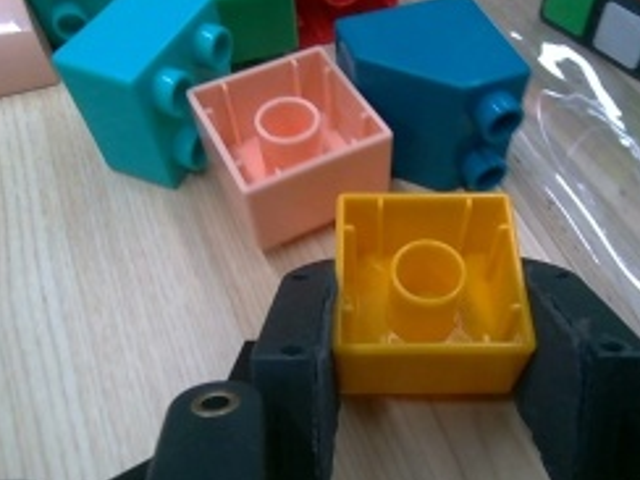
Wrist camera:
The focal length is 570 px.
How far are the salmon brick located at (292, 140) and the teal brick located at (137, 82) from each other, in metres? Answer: Somewhere around 0.032 m.
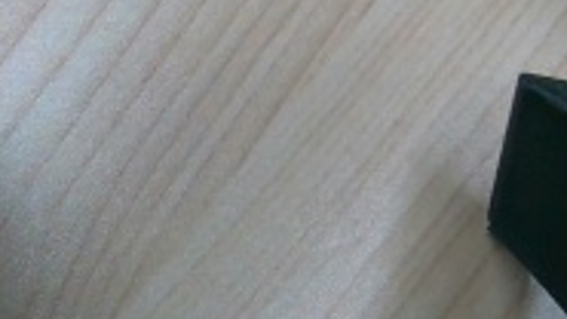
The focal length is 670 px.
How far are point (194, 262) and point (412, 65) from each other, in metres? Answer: Somewhere around 0.050 m.
